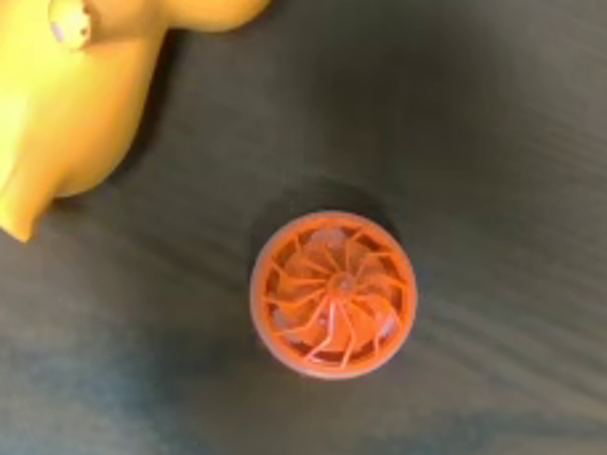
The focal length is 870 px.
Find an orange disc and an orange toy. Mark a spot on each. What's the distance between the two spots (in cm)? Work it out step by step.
Orange disc: pixel (334, 291), depth ≈ 26.0 cm
Orange toy: pixel (9, 105), depth ≈ 22.4 cm
Gap across the image ≈ 9.8 cm
Depth gap = 26.0 − 22.4 = 3.6 cm
Total distance = √(gap across the image² + depth gap²) = √(9.8² + 3.6²) = 10.4 cm
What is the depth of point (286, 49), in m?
0.30
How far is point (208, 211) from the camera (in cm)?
28.7
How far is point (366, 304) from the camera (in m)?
0.26
